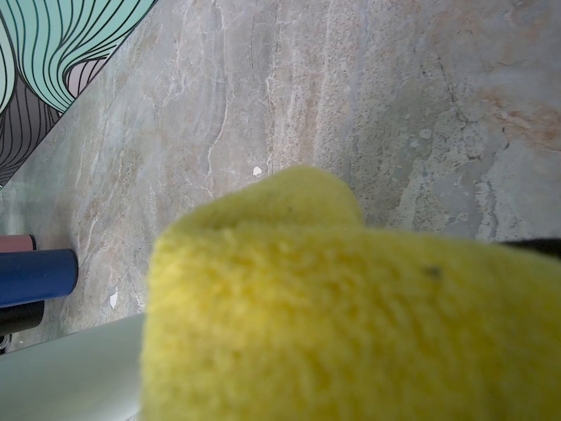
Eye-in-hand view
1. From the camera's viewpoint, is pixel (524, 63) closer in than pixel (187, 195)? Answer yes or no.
Yes
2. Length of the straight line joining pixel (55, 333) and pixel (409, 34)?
About 21.1 in
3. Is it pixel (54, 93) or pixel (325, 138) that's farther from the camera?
Pixel (54, 93)
